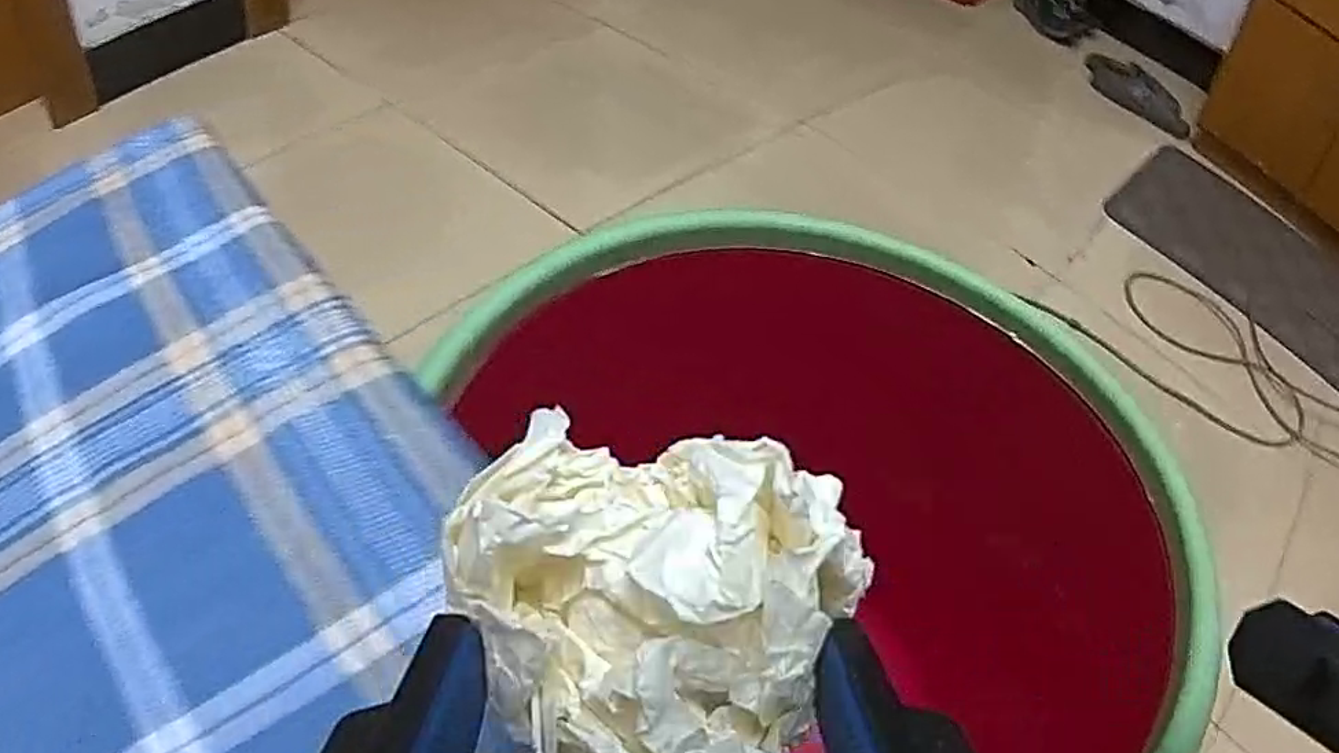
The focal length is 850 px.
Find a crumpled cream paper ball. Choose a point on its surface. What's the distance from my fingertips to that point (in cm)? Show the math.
Where the fingertips would meet: at (657, 641), depth ≈ 13.1 cm
Crumpled cream paper ball: at (656, 599), depth ≈ 9.9 cm
Ahead = object depth − fingertip depth = 9.9 − 13.1 = -3.2 cm
Right of the fingertips ≈ 0.0 cm
Down from the fingertips ≈ -1.4 cm
Total distance = √(ahead² + right² + down²) = √((-3.2)² + 0.0² + (-1.4)²) = 3.5 cm
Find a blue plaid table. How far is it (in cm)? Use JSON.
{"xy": [24, 421], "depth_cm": 19.1}
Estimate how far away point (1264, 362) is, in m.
1.111
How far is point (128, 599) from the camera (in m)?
0.163
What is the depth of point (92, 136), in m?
1.235
